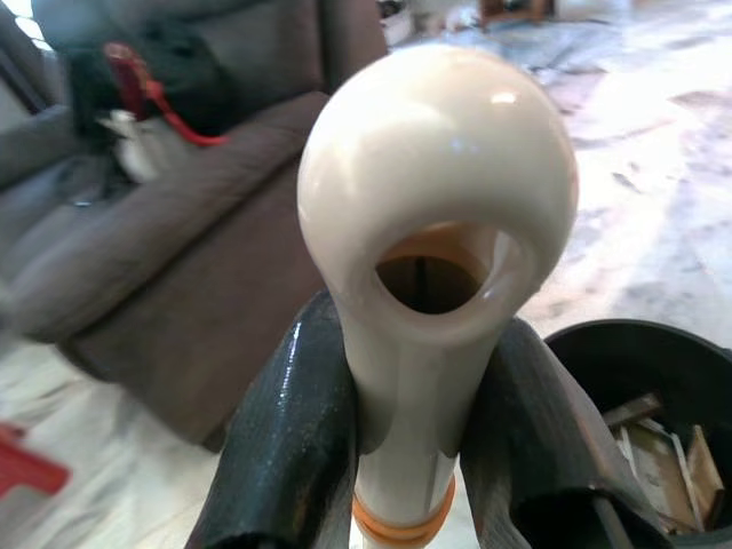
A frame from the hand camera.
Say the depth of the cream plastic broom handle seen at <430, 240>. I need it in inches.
2.4
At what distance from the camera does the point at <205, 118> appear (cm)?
90.3
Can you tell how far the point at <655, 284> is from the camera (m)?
0.987
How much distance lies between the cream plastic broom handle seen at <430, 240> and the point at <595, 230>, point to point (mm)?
1239
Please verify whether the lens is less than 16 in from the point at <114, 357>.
No.
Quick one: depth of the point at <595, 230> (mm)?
1161
